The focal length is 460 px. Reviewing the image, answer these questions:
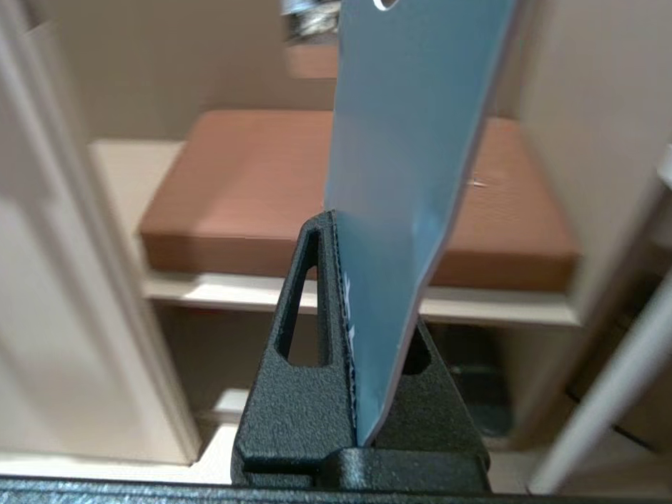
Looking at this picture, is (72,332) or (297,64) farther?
(297,64)

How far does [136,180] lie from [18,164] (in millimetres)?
537

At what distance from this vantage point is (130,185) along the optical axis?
972 millimetres

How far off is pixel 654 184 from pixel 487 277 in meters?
0.249

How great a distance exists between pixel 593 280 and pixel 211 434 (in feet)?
2.597

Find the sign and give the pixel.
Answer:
[406, 138]

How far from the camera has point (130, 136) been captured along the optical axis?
1096 mm

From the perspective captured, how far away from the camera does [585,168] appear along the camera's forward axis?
0.714 m

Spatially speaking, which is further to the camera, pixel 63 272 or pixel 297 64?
pixel 297 64

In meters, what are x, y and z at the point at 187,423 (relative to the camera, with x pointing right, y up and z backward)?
(-0.288, -0.333, -0.872)

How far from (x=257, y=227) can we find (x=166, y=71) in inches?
19.94

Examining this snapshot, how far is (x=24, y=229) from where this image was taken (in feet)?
1.703

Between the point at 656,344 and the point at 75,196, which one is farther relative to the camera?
the point at 656,344

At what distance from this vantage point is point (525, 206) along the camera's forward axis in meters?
0.773

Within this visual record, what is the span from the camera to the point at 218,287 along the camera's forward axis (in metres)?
0.749

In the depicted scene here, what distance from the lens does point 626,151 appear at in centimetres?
61.2

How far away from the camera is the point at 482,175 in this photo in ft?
2.736

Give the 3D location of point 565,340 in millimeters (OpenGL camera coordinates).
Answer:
(350, -136, -741)
